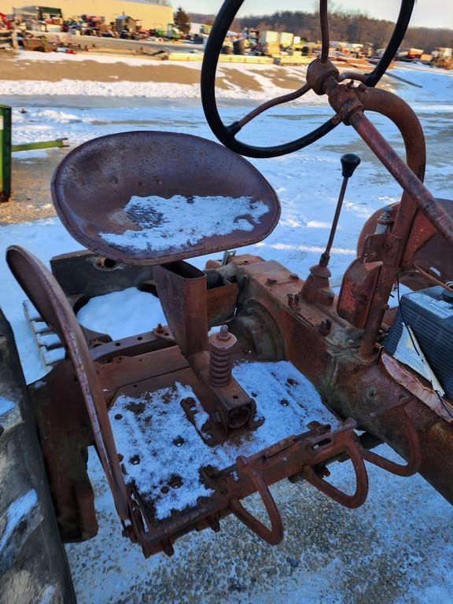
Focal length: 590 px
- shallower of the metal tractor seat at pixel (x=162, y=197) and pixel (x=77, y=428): Pixel (x=77, y=428).
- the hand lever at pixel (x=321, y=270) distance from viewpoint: 1.3 metres.
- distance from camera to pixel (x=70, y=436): 1.1 metres.
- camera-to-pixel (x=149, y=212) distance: 1.2 metres.
